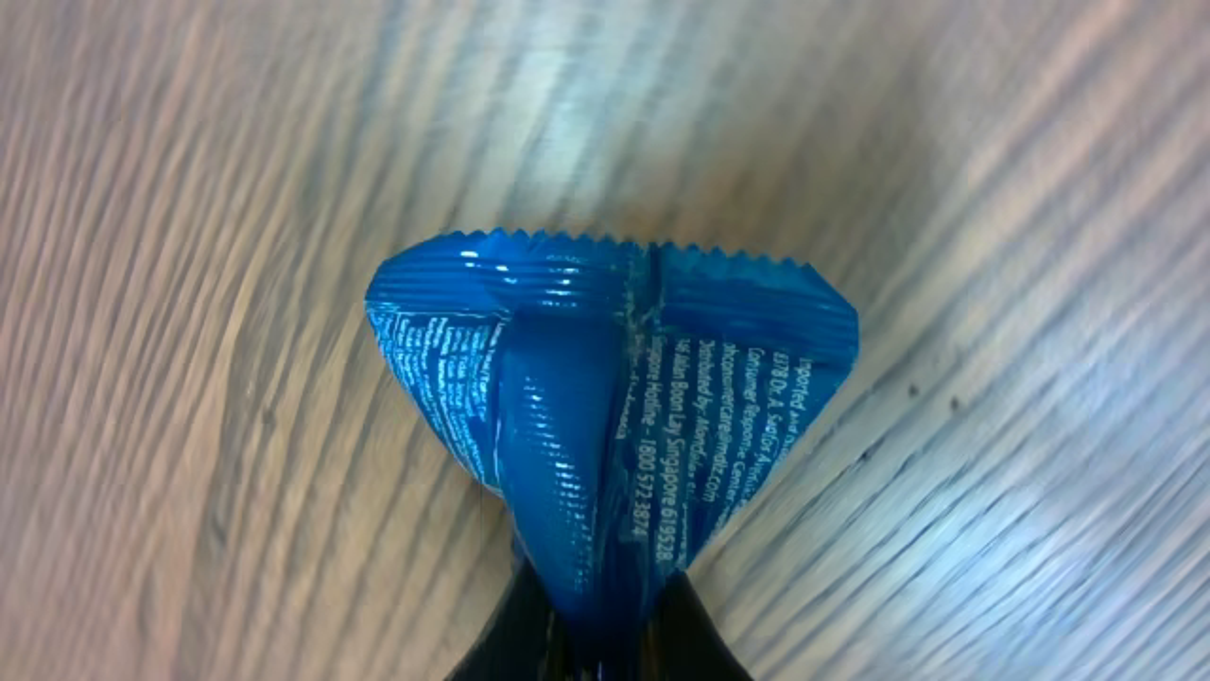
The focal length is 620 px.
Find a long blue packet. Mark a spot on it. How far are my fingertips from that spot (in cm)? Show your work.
Where the fingertips would meet: pixel (597, 562), depth ≈ 9.5 cm
Long blue packet: pixel (619, 369), depth ≈ 7.8 cm
Ahead = object depth - fingertip depth = 7.8 - 9.5 = -1.7 cm
Right of the fingertips ≈ 0.3 cm
Down from the fingertips ≈ -3.1 cm
Straight-line distance = sqrt(ahead^2 + right^2 + down^2) = sqrt((-1.7)^2 + 0.3^2 + (-3.1)^2) = 3.5 cm
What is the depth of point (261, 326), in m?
0.149
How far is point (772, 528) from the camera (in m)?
0.146
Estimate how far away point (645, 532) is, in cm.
7.2
